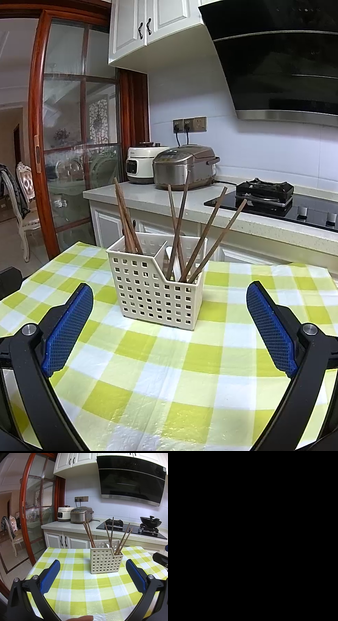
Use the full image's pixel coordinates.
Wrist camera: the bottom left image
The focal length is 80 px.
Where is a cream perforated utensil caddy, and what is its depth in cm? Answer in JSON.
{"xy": [104, 560], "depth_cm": 33.2}
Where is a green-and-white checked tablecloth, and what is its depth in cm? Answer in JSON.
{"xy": [80, 584], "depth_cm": 29.5}
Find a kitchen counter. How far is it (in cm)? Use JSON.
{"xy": [67, 525], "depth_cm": 91.5}
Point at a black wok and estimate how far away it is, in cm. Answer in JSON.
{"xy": [151, 521], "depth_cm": 68.7}
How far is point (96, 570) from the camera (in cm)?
35.6
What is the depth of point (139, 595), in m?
0.221
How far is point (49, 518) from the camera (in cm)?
129.1
